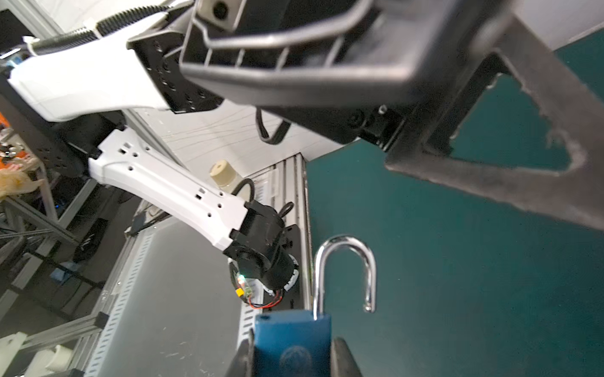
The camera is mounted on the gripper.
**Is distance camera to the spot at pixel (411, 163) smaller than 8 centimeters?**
No

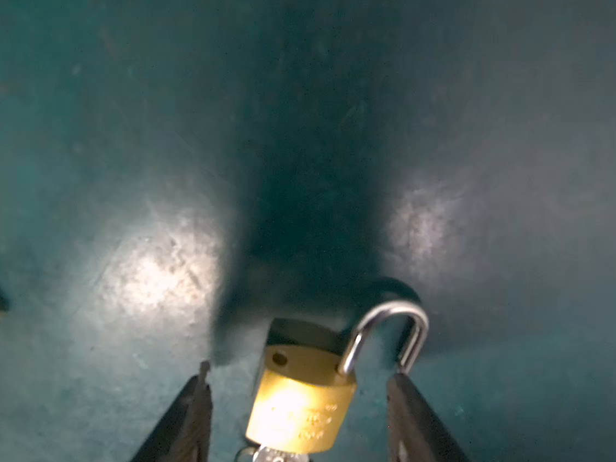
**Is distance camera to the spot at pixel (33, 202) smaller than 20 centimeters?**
Yes

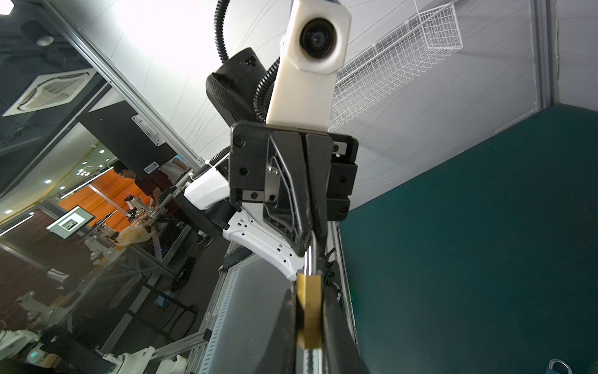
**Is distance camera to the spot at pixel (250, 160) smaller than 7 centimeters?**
No

